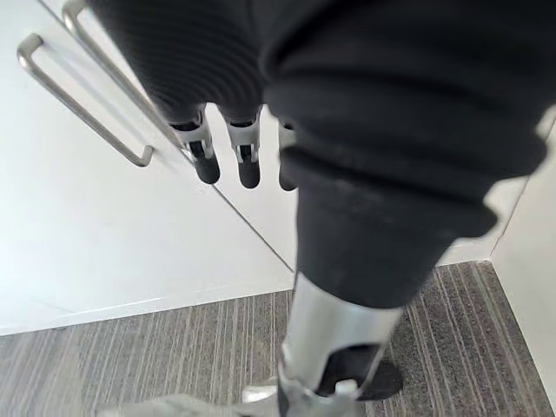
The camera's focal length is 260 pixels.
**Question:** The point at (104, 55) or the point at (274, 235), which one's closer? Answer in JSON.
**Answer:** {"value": "point at (104, 55)"}

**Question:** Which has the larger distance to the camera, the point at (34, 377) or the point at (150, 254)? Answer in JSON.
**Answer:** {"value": "point at (34, 377)"}

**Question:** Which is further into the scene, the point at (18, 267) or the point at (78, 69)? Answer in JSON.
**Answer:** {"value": "point at (18, 267)"}

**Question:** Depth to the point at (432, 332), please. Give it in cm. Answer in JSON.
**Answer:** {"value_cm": 54.3}

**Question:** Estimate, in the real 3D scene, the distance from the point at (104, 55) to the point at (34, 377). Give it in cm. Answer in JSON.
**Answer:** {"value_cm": 112.3}

